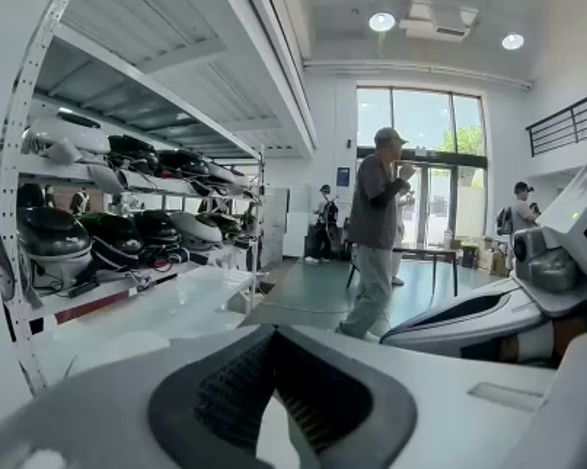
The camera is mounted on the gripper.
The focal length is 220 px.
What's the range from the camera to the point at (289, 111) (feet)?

About 8.2 ft

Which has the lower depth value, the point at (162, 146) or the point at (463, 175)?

The point at (162, 146)

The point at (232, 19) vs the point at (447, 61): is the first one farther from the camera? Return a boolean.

False

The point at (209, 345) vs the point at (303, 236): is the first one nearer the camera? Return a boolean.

True

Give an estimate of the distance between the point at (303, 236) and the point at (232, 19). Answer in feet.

About 13.1 ft

